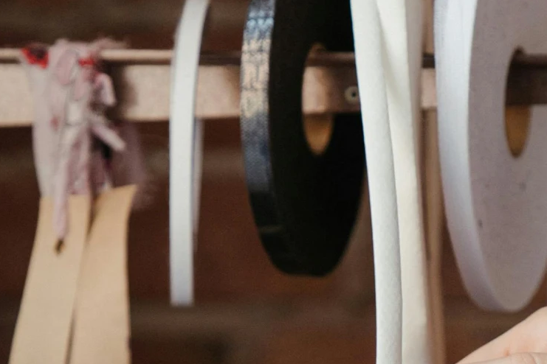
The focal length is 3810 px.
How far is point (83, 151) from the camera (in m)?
1.780
